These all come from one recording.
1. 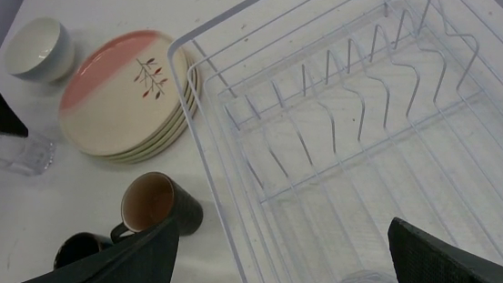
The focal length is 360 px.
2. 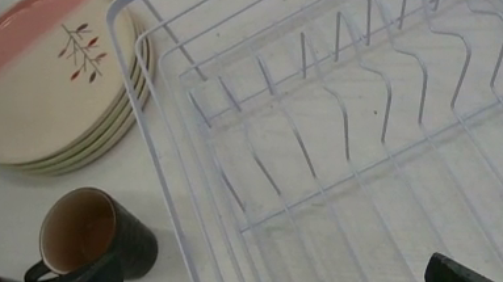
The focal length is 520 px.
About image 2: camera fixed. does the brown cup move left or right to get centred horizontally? Right.
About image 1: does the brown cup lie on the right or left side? Left.
